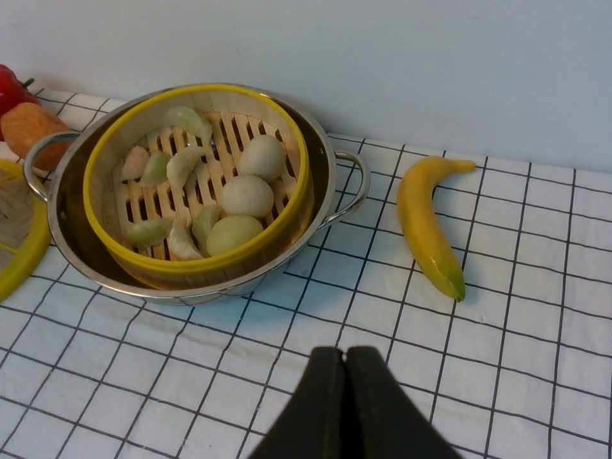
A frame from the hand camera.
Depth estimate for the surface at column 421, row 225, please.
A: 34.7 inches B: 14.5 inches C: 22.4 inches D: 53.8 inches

C

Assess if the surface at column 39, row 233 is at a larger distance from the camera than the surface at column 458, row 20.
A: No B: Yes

B

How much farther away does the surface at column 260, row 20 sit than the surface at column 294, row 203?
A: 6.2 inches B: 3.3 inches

B

